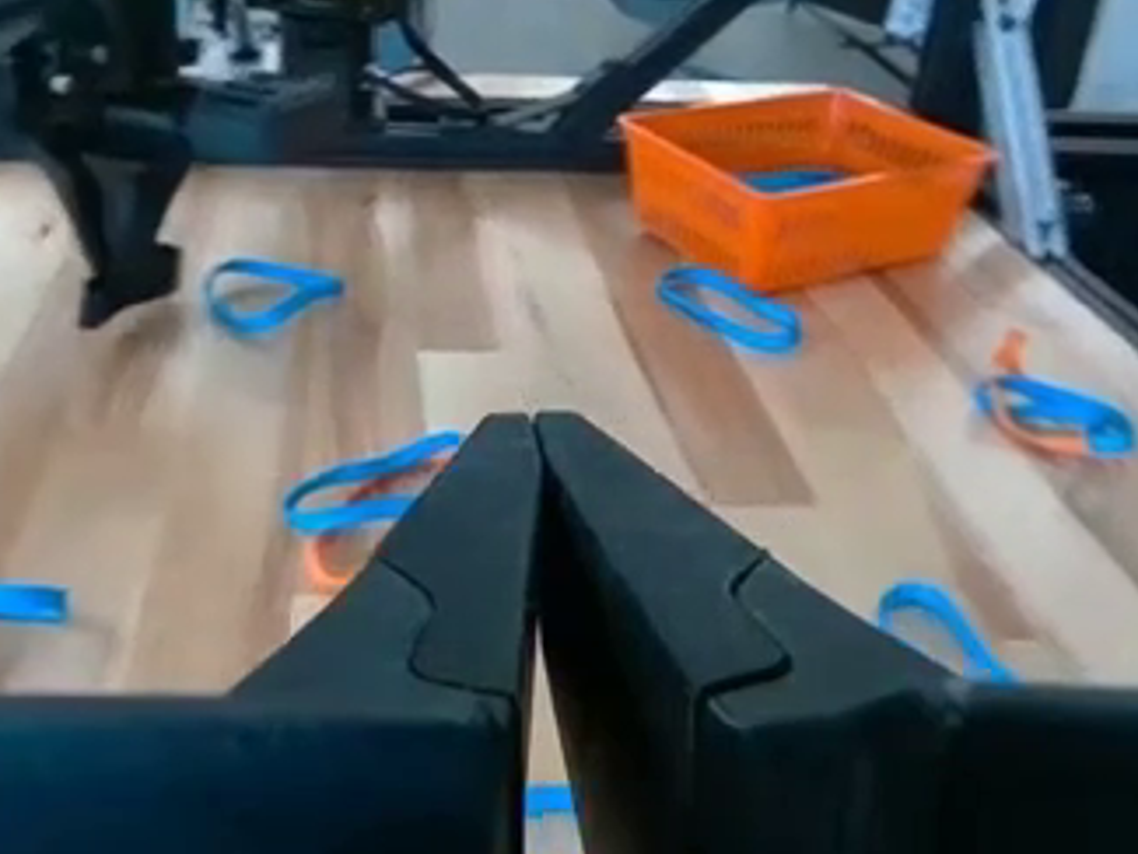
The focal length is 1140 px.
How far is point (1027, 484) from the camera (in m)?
0.40
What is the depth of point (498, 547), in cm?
7.6
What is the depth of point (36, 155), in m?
0.43
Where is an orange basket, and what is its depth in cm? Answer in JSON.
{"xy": [800, 239], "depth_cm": 50.9}
